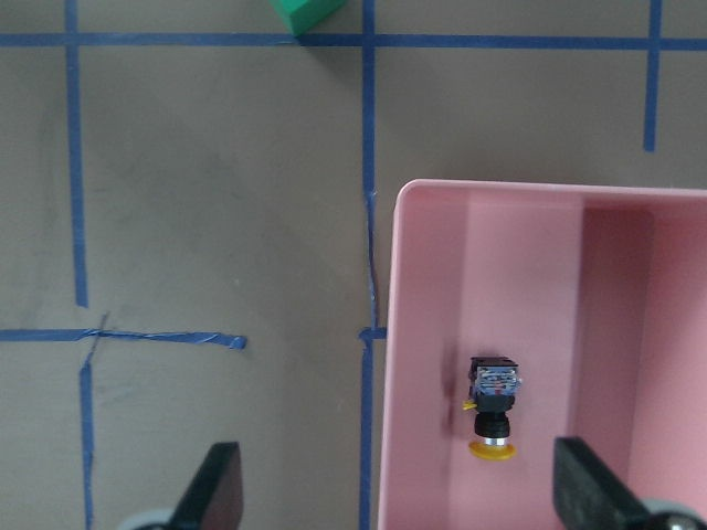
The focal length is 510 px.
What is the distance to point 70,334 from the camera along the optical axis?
42.5cm

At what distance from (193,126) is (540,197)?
0.906 feet

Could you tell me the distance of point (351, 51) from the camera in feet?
1.340

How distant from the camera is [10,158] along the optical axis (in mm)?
410

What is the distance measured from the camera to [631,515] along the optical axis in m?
0.109

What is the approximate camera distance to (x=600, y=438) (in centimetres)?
44.3

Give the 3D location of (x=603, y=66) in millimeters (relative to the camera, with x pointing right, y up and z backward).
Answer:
(201, 162, -413)

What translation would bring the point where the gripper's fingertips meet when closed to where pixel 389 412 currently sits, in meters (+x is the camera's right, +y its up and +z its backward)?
(0.011, -0.042, -0.191)

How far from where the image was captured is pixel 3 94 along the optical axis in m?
0.405

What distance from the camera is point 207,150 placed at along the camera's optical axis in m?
0.413

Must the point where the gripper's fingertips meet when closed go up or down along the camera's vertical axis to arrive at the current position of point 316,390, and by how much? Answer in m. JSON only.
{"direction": "down", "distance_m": 0.047}

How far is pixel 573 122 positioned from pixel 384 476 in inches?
12.27

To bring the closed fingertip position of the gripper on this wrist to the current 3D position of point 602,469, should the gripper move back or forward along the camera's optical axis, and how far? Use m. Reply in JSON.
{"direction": "back", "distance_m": 0.037}

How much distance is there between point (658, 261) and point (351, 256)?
253 mm

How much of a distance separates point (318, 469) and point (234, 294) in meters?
0.167

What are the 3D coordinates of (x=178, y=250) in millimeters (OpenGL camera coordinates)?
(-145, 14, -420)

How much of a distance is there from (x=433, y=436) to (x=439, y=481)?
41mm

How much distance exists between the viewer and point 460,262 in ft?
1.391

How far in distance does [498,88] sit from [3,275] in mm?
431

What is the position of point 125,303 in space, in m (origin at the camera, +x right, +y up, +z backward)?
(-0.190, -0.030, -0.424)

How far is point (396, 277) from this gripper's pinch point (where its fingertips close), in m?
0.183

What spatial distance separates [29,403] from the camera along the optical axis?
0.430m
